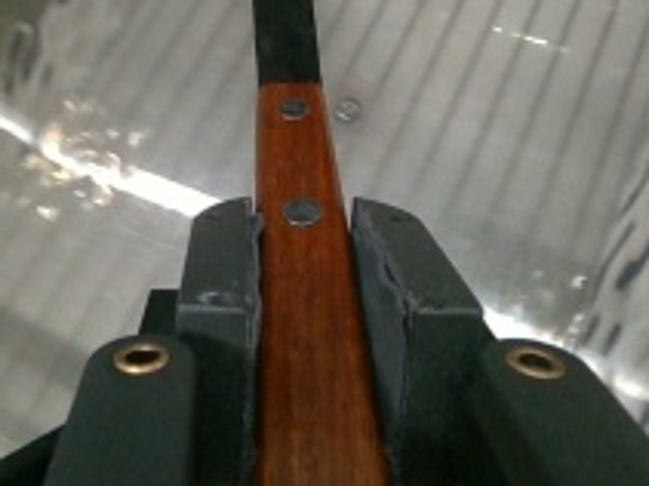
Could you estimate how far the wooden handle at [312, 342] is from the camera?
Around 8.6 centimetres
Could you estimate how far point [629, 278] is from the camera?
Around 15.9 centimetres
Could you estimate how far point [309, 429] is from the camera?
Around 7.7 centimetres
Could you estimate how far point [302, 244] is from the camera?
Around 10.0 centimetres
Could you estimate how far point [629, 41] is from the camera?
Around 19.9 centimetres
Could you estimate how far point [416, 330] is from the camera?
Around 7.4 centimetres
